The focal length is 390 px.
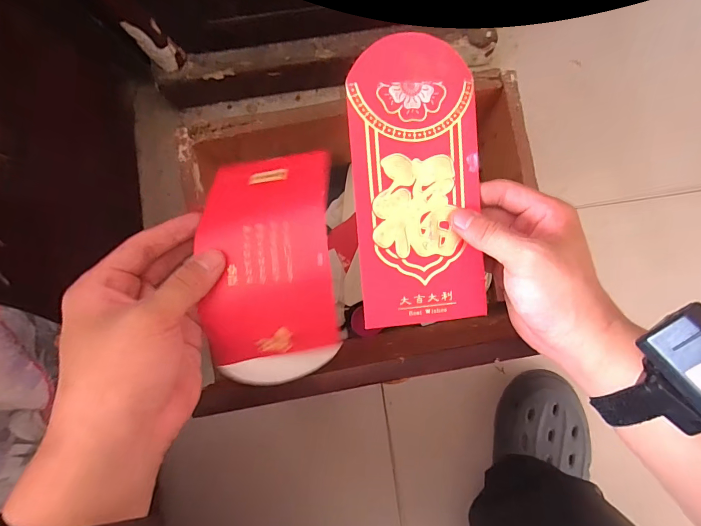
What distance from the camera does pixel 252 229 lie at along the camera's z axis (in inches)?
10.52

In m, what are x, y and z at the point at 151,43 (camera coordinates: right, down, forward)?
(-0.226, -0.252, 0.479)

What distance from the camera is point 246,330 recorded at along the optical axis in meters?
0.28

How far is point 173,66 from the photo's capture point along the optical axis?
20.68 inches

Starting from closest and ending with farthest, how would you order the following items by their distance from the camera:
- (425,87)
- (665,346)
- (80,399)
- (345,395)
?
(665,346), (80,399), (425,87), (345,395)

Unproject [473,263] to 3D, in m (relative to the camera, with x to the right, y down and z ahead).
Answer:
(0.089, 0.000, 0.275)

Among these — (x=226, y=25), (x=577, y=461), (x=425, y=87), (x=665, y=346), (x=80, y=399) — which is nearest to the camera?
(x=665, y=346)

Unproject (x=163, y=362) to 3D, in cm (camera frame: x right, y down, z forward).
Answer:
(-10.1, 5.5, 22.8)

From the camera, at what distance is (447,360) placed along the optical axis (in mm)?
337

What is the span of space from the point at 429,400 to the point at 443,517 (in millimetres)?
171

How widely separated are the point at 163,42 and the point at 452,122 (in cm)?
39.8

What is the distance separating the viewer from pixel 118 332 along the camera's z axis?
8.57 inches

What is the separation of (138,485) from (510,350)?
0.27 metres

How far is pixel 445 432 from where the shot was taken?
55.5 centimetres

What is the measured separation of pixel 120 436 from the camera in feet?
0.70

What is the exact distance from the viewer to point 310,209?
264 mm

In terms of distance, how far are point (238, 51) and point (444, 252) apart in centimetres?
42.1

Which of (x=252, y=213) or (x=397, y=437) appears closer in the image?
(x=252, y=213)

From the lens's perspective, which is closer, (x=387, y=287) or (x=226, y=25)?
(x=387, y=287)

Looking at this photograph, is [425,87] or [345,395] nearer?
[425,87]

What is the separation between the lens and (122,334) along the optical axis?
0.714 feet

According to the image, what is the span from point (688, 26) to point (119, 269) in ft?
2.50

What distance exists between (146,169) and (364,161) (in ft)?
1.52
